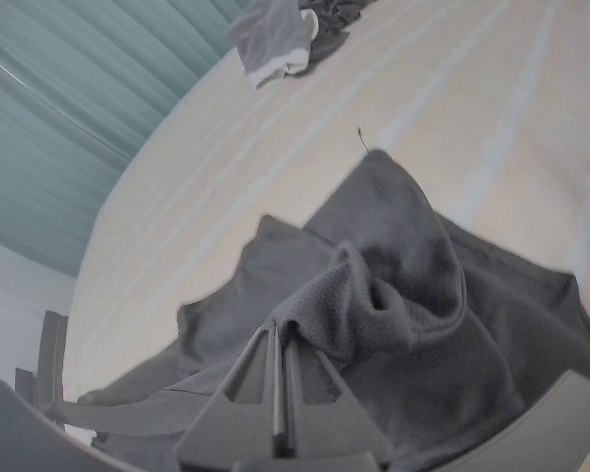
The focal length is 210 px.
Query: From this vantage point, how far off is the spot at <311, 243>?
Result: 14.4 cm
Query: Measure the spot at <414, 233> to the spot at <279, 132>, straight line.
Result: 18.3 cm
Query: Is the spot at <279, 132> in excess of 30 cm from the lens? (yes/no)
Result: no
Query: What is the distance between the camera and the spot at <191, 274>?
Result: 20.5 cm
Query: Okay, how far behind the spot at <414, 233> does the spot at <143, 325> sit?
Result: 11.4 cm
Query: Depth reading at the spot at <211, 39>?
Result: 91.0 cm
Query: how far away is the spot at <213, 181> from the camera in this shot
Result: 25.8 cm
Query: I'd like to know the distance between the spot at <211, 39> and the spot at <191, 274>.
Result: 153.8 cm
